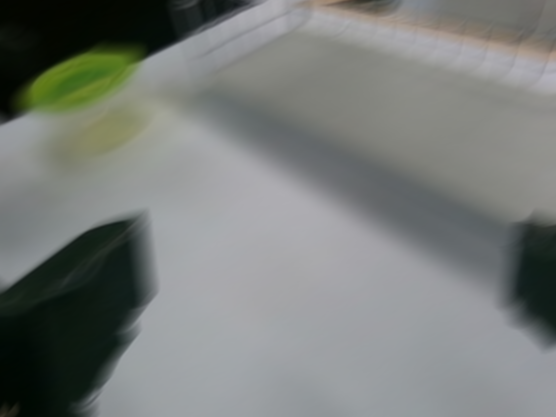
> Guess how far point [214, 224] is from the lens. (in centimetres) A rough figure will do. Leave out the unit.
29
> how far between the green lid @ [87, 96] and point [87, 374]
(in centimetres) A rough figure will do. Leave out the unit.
32
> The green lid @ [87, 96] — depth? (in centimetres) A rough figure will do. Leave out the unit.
33
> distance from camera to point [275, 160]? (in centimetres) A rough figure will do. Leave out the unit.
33
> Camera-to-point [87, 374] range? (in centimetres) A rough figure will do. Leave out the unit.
7
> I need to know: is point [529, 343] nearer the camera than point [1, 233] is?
yes
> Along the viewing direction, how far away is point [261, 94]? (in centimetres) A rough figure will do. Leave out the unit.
37
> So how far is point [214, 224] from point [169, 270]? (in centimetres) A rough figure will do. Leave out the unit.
5
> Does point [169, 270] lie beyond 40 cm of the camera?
no
